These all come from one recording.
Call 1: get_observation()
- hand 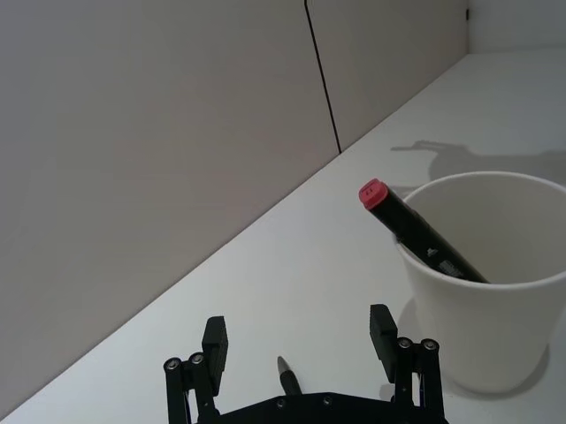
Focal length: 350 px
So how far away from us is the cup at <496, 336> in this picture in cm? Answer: 17.2 centimetres
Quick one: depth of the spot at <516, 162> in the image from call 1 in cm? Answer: 40.1 centimetres
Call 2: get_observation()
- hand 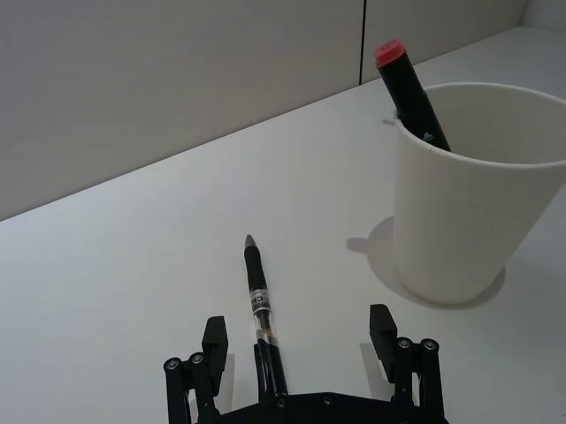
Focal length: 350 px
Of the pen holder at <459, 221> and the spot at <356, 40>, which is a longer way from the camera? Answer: the spot at <356, 40>
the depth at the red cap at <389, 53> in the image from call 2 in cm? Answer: 15.5 centimetres
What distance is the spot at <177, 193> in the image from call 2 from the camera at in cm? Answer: 33.4 centimetres
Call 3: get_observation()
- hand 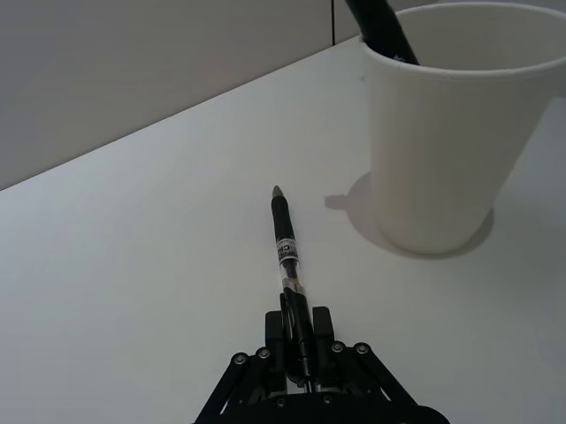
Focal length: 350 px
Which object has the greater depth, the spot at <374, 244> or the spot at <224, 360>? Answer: the spot at <374, 244>
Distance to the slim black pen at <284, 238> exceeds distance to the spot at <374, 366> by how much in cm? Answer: 8.6 centimetres
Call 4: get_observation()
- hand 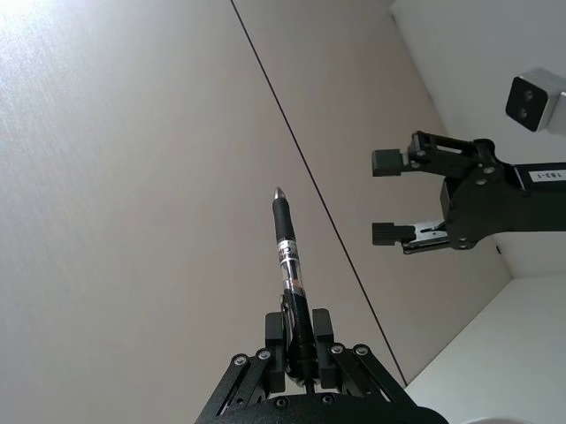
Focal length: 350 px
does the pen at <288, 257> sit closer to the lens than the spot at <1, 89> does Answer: yep
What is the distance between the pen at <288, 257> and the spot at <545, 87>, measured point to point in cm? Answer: 27.0 centimetres
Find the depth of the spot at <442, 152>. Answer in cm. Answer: 22.4 centimetres
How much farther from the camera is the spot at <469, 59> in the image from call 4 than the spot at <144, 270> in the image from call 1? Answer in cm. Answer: 37.0 centimetres
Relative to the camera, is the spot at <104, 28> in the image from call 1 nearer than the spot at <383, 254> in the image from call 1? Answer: yep
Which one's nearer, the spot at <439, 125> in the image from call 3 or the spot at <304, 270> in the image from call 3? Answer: the spot at <439, 125> in the image from call 3
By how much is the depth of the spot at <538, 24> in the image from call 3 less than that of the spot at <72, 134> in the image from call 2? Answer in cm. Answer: 15.5 centimetres
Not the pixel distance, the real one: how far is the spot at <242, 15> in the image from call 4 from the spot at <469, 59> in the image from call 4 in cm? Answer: 47.9 centimetres
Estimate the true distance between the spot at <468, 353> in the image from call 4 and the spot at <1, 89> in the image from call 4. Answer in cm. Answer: 77.0 centimetres
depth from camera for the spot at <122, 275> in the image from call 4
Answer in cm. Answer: 40.8 centimetres
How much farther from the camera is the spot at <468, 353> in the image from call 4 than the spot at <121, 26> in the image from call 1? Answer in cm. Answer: 29.2 centimetres
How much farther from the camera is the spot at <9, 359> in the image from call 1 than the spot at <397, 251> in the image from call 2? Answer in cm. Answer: 6.3 centimetres
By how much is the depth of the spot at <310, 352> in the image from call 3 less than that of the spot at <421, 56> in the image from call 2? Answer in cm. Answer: 39.0 centimetres
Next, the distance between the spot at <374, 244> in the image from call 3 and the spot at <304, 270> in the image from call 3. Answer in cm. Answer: 4.9 centimetres
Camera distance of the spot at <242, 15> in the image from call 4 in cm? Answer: 61.3 centimetres
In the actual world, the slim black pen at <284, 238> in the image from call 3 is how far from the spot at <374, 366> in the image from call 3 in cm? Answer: 10.3 centimetres
